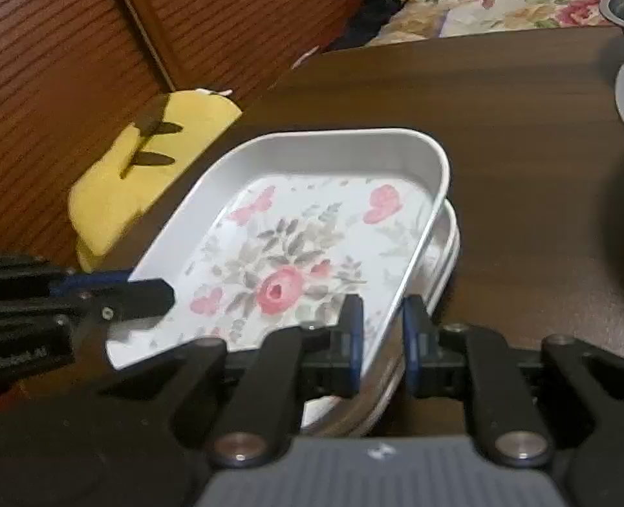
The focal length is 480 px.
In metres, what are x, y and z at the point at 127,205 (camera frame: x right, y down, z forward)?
(-0.285, -0.065, 0.696)

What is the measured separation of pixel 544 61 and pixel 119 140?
0.674m

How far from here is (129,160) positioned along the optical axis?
2.483 feet

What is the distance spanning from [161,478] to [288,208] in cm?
17.4

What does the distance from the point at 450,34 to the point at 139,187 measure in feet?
2.637

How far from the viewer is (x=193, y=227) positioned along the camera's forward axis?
23.2cm

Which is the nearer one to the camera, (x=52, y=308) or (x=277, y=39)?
(x=52, y=308)

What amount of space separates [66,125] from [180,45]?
0.932 feet

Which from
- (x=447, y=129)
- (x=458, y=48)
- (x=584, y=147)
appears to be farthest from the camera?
(x=458, y=48)

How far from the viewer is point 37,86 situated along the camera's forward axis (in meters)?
0.709

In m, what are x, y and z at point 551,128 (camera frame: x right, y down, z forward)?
(0.147, -0.076, 0.263)

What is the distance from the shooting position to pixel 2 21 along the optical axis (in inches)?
24.51

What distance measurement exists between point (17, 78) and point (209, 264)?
28.01 inches

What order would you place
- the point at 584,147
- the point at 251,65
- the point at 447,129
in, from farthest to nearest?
the point at 251,65
the point at 447,129
the point at 584,147

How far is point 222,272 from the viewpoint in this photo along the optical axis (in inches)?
8.49

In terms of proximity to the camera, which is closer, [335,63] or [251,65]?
[335,63]

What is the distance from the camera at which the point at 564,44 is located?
12.87 inches

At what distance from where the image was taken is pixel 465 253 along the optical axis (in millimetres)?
226

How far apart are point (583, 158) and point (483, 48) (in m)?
0.194

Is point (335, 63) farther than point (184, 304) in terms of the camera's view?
Yes

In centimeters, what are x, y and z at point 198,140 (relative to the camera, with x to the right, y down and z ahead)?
(-18.8, -17.9, 75.6)

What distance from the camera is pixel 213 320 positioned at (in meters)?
0.200

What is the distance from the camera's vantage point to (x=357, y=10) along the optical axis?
3.920ft
